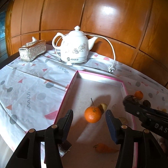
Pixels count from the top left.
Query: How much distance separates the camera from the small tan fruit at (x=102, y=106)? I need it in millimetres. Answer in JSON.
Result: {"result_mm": 195}
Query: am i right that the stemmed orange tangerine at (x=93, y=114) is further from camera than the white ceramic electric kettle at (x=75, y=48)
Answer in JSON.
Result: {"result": false}
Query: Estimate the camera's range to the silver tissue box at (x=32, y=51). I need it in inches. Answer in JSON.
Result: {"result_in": 14.8}
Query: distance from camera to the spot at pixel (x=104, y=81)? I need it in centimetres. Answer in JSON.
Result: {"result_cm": 30.4}
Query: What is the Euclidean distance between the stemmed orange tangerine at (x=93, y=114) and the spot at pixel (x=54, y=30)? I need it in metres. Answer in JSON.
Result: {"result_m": 0.634}
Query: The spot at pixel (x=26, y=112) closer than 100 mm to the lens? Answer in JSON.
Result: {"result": false}
